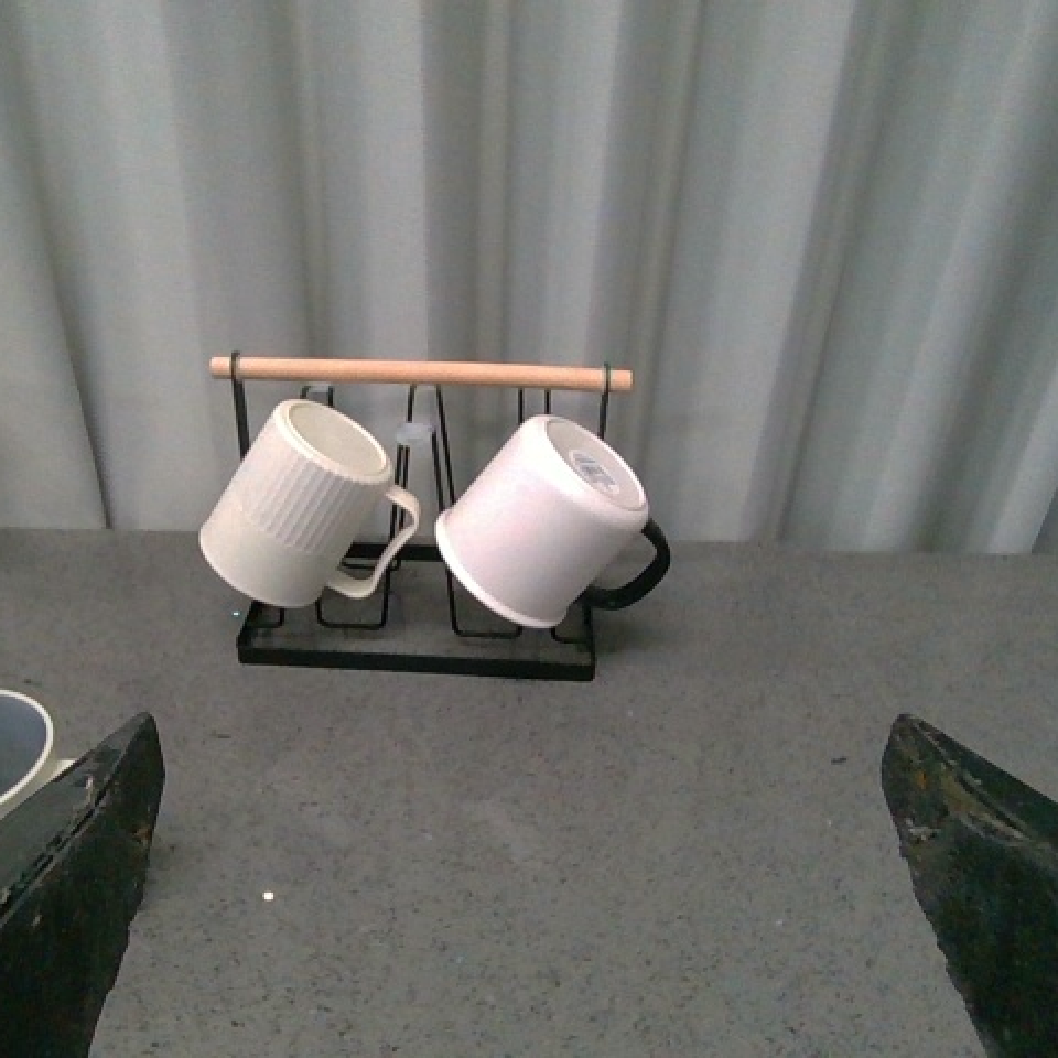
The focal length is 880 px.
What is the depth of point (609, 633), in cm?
58.8
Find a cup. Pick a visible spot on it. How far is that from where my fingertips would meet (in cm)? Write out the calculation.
Where the fingertips would meet: pixel (502, 736), depth: about 10.0 cm
Cup: pixel (311, 479), depth: about 46.6 cm
Forward = object depth - fingertip depth = 46.6 - 10.0 = 36.6 cm
Right of the fingertips: about -7.2 cm
Down from the fingertips: about -5.4 cm
Distance = sqrt(forward^2 + right^2 + down^2) = sqrt(36.6^2 + (-7.2)^2 + (-5.4)^2) = 37.7 cm
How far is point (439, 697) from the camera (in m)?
0.528
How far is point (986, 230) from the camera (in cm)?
56.7
